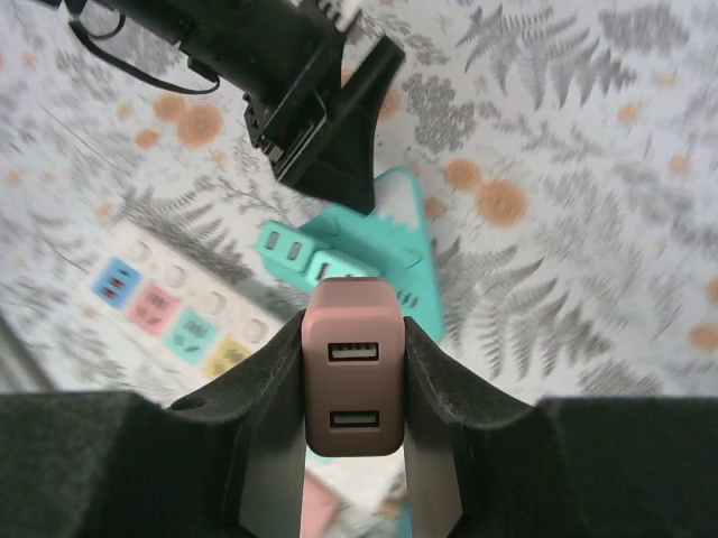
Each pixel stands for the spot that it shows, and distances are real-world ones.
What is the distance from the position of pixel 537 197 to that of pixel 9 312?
485 mm

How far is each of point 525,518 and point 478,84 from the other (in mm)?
405

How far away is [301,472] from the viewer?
12.1 cm

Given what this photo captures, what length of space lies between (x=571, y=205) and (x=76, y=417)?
379mm

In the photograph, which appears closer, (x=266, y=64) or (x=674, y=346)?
(x=266, y=64)

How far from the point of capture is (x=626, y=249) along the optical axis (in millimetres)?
340

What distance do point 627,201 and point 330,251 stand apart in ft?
0.798

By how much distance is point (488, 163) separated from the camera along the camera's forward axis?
0.373m

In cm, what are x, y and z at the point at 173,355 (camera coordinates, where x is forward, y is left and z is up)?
(34.2, 14.6, -6.9)

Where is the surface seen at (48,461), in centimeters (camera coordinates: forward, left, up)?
(3.2, 2.3, -1.4)

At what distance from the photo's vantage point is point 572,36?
1.280 feet

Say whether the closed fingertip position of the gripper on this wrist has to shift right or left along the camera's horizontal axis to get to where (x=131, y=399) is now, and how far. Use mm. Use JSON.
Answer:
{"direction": "left", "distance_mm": 19}

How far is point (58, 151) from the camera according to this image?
0.444 m

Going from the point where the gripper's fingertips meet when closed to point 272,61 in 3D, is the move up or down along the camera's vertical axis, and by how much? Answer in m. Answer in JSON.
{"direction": "up", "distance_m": 0.131}

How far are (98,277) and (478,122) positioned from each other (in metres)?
0.351

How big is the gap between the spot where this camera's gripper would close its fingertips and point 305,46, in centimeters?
17.3

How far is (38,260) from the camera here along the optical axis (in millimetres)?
416

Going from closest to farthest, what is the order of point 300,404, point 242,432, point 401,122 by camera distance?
point 242,432, point 300,404, point 401,122

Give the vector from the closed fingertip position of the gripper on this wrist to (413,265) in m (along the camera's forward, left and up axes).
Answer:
(0.170, -0.039, 0.021)

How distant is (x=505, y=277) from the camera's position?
0.349 meters

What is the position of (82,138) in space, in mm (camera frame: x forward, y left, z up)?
(444, 283, 131)

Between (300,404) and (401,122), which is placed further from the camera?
(401,122)

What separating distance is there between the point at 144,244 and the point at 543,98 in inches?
14.32

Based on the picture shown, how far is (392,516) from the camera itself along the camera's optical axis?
12.56 inches

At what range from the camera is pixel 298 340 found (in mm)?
118

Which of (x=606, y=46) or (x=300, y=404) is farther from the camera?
(x=606, y=46)

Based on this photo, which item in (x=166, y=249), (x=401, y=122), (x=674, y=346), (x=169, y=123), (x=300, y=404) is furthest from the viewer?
(x=169, y=123)
